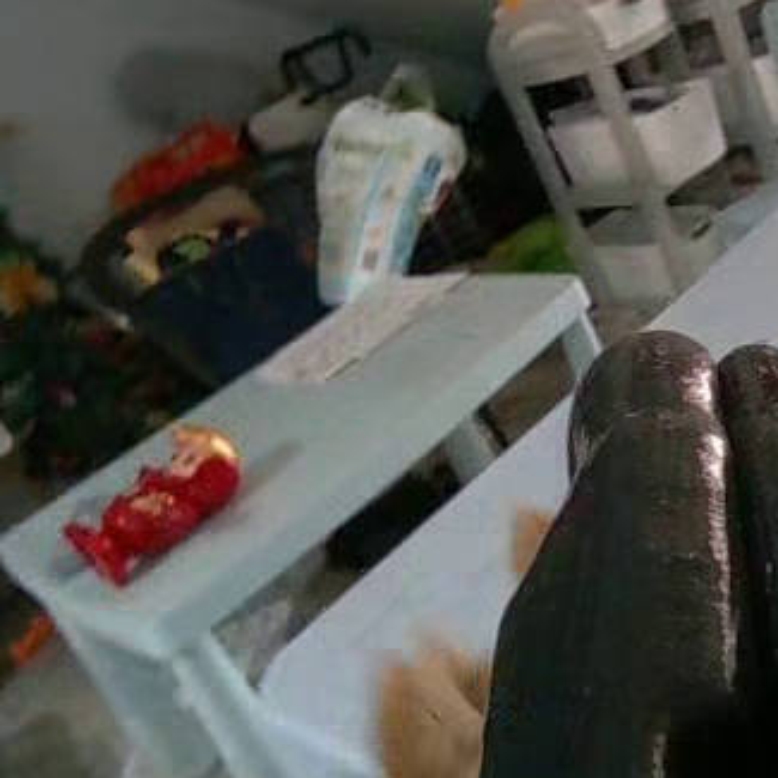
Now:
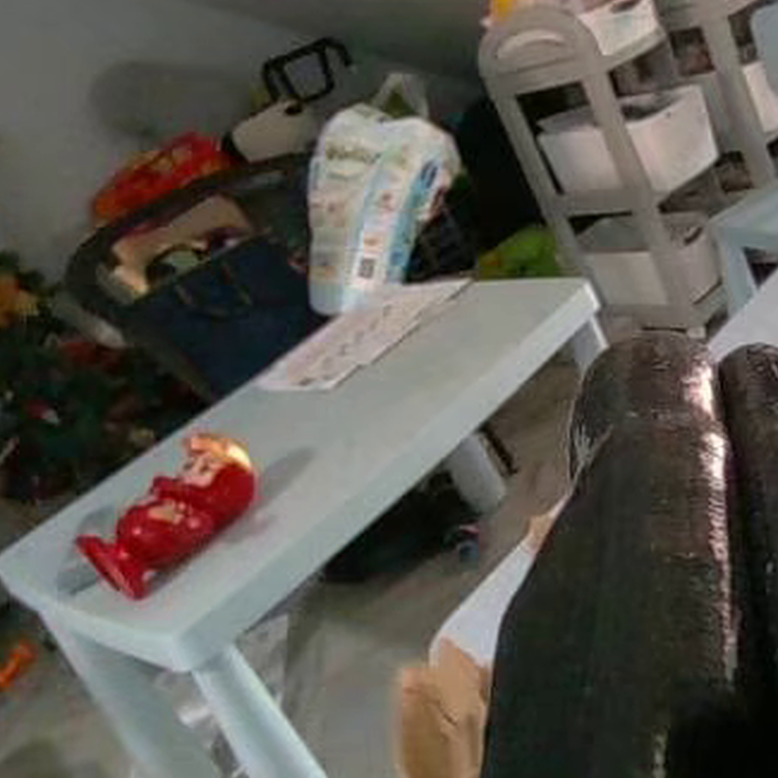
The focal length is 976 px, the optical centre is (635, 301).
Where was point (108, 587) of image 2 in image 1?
[95, 574]
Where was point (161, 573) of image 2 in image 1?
[143, 562]
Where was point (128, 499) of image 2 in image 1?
[119, 487]
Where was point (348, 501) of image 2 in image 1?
[326, 495]
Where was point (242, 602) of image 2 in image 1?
[219, 592]
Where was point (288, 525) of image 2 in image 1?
[267, 518]
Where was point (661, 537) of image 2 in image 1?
on the gripper
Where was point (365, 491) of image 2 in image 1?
[343, 486]
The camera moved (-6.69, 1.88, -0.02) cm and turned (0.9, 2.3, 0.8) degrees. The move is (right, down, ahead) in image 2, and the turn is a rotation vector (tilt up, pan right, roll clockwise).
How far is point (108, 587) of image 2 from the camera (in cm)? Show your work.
In image 1: (95, 574)
Lens distortion: small
Corrected for the turn = (95, 574) rotated by (-0.9, -2.3, -0.8) degrees = (44, 605)
Shift in x = 44 - 108 = -64 px
Pixels from centre = 44 - 635 = -591 px
Depth = (focal length * move right - pixels from centre * move ahead) / shift = (976 * (-6.69) - (-591) * (-0.02)) / (-64) = (-6529.44 - 11.82) / (-64) = -6541.26 / (-64) = 102.2 cm
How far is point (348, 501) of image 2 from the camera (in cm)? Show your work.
In image 1: (326, 495)
Lens distortion: small
Corrected for the turn = (326, 495) rotated by (-0.9, -2.3, -0.8) degrees = (284, 518)
Shift in x = 284 - 348 = -64 px
Pixels from centre = 284 - 635 = -351 px
Depth = (focal length * move right - pixels from centre * move ahead) / shift = (976 * (-6.69) - (-351) * (-0.02)) / (-64) = (-6529.44 - 7.02) / (-64) = -6536.46 / (-64) = 102.1 cm
